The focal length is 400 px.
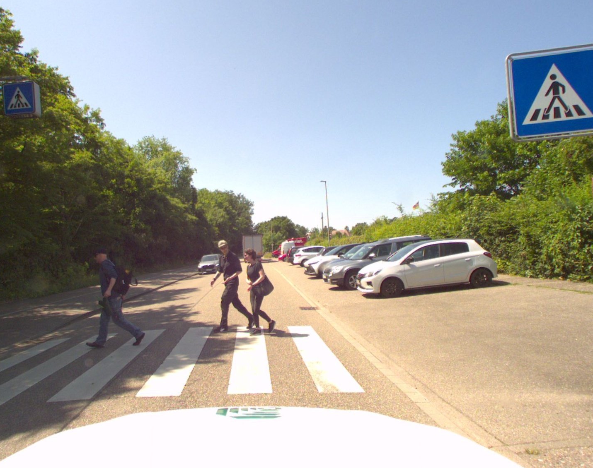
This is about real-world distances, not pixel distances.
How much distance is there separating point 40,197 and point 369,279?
18025 mm

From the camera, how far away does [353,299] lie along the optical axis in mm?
12023

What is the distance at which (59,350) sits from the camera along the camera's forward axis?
660 centimetres

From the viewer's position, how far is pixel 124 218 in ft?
108

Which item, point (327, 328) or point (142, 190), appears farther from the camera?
point (142, 190)

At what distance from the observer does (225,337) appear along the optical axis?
7.28 metres

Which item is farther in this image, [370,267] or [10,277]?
[10,277]

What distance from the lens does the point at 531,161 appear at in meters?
23.9

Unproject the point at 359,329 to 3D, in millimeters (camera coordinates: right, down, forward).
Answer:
(1150, 1830, 7886)

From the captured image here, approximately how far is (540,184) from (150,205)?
29.5m

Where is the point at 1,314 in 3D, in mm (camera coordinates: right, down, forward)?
(-8740, 2357, 10701)

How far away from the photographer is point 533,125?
4.18 meters

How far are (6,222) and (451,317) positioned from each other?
16.3 m

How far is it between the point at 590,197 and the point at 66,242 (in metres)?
25.2

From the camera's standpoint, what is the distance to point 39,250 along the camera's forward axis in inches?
739

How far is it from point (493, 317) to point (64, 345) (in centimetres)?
803

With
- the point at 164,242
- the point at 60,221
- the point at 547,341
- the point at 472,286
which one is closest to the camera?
the point at 547,341

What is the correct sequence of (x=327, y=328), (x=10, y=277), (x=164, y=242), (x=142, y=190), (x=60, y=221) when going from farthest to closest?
(x=164, y=242)
(x=142, y=190)
(x=60, y=221)
(x=10, y=277)
(x=327, y=328)

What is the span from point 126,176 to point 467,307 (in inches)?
1130

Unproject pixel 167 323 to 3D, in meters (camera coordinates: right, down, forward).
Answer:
(-2.96, 2.01, 8.67)

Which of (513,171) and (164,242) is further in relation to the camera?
(164,242)

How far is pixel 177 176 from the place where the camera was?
200 ft

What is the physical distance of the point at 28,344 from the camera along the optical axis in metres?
7.47
